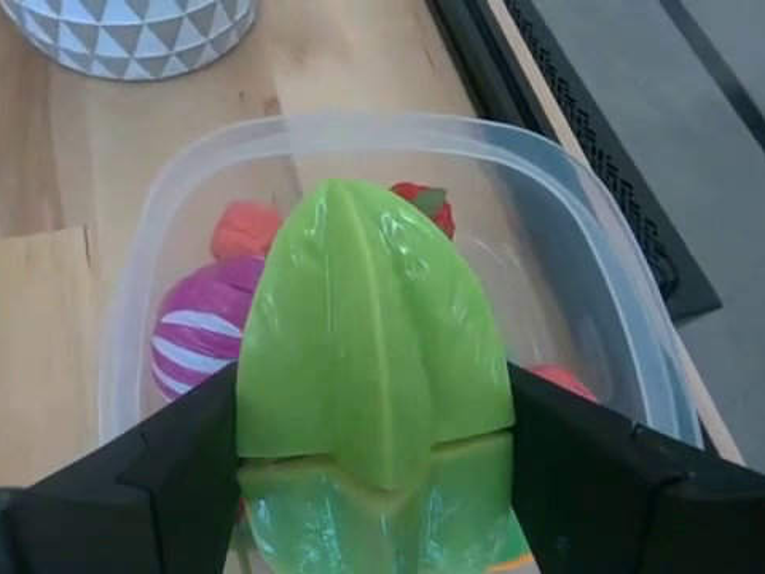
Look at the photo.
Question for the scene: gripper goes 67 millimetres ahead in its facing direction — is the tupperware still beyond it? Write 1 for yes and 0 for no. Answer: 1
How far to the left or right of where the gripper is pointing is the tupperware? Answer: right by 80 millimetres
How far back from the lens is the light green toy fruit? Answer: 84 millimetres
